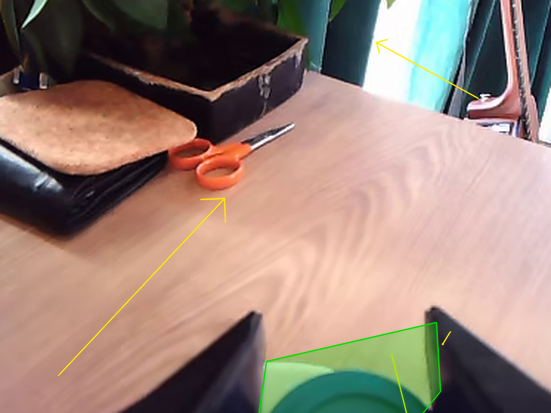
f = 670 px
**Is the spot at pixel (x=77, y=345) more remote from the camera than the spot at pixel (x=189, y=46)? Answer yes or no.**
no

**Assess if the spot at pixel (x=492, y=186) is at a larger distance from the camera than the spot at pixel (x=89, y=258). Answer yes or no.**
yes

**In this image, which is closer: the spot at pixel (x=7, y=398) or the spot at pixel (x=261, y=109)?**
the spot at pixel (x=7, y=398)

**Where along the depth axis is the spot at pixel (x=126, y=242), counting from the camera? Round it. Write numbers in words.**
thirty-six centimetres

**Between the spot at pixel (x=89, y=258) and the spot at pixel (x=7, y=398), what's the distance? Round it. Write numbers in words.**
nine centimetres

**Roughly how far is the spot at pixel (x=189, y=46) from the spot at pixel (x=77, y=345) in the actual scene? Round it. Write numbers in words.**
twenty-seven centimetres

